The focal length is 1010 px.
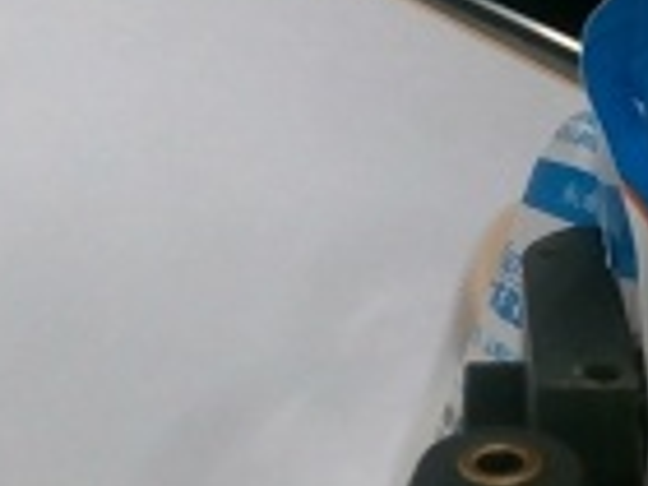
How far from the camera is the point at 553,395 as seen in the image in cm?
8.4

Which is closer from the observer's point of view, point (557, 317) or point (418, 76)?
point (557, 317)

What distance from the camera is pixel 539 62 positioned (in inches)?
17.44

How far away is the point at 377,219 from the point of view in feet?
1.183

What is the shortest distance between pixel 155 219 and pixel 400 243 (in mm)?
80

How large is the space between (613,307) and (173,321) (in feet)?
0.760

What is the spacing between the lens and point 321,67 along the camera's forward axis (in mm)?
414

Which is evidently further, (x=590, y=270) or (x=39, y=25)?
(x=39, y=25)

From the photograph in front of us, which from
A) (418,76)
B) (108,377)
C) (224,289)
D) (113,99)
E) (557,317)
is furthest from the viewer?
(418,76)

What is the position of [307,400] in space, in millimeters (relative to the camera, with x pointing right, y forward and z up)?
(-4, 305, -47)

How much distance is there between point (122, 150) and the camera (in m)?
0.365

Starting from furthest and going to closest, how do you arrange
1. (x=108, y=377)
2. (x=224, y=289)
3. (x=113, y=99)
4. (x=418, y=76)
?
(x=418, y=76) > (x=113, y=99) > (x=224, y=289) > (x=108, y=377)

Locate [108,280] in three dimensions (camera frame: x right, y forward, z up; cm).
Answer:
(-6.3, 32.5, -1.2)

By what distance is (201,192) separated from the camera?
357mm

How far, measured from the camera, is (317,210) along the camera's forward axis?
0.359m

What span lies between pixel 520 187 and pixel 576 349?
30.0cm

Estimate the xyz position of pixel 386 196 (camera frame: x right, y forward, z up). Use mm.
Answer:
(23, 370, 16)

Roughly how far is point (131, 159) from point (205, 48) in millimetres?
68

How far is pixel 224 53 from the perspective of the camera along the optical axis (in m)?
0.410

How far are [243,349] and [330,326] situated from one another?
0.094 ft

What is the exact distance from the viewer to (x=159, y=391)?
0.301 meters

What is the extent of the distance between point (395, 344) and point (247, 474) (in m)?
0.067
